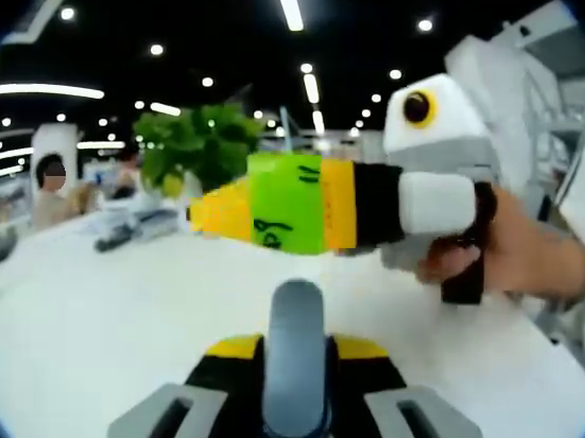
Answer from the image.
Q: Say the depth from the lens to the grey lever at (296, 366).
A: Maybe 0.061 m.
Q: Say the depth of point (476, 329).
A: Maybe 0.110 m.
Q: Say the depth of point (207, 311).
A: Maybe 0.160 m.
